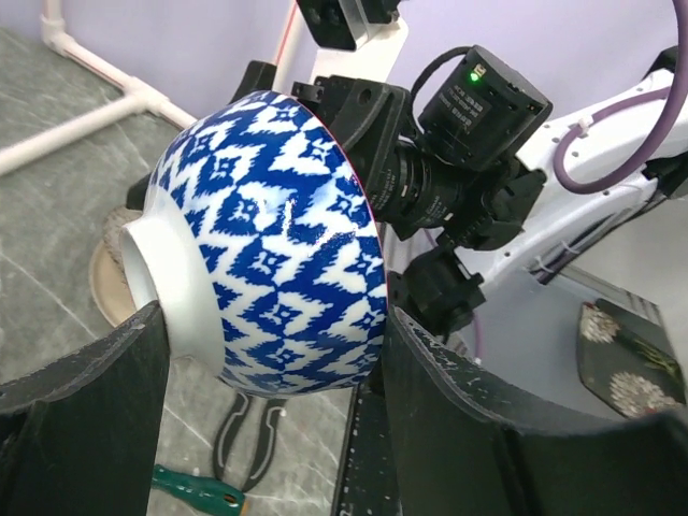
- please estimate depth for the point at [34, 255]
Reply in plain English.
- I'd estimate 47.2 cm.
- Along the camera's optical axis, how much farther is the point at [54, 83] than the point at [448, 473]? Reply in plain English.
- 57.2 cm.
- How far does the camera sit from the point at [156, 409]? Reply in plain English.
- That's 11.4 cm.
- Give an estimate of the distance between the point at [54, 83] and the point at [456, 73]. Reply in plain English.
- Around 63.8 cm, point to point.
